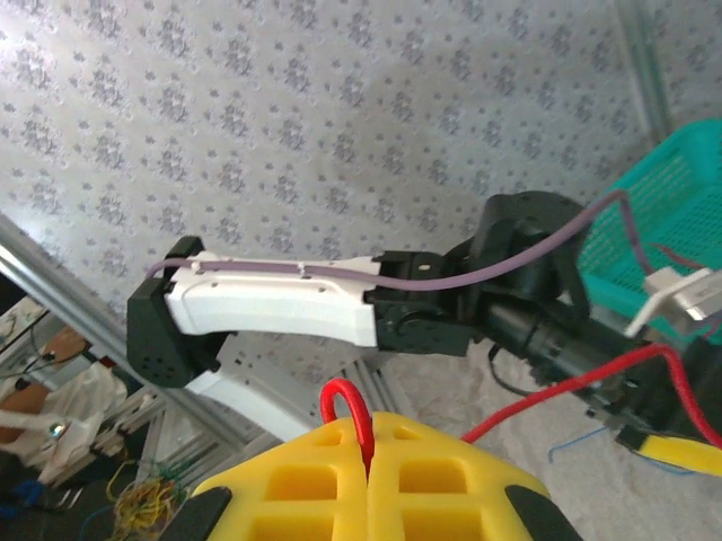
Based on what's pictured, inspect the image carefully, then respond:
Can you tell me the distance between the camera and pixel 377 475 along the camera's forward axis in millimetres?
67

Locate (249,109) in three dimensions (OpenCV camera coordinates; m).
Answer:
(-0.169, -0.242, 0.658)

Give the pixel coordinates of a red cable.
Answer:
(360, 419)

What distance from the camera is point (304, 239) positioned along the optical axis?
757 mm

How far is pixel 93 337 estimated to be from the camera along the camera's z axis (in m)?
0.699

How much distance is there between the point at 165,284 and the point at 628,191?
26.00 inches

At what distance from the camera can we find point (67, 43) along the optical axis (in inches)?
22.53

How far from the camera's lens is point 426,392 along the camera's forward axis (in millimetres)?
713

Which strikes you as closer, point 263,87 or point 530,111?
point 263,87

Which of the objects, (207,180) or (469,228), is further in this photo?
(469,228)

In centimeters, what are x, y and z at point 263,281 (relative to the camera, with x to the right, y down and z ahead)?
(-8.2, 0.8, 36.4)

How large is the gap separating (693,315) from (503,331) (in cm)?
12.2

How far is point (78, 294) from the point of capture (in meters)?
0.689

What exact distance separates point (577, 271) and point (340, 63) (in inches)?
20.42

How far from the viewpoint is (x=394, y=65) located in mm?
685

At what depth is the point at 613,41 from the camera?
757 millimetres

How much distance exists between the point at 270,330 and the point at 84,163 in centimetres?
46.0

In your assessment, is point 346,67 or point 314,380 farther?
point 314,380
